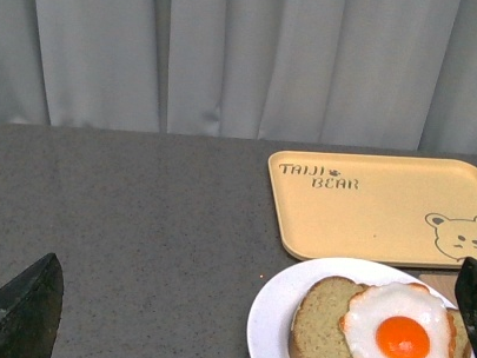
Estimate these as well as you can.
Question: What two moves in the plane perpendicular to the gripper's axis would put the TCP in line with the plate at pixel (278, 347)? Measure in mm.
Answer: Right: 45 mm; down: 247 mm

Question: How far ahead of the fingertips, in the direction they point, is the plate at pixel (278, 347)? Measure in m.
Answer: 0.192 m

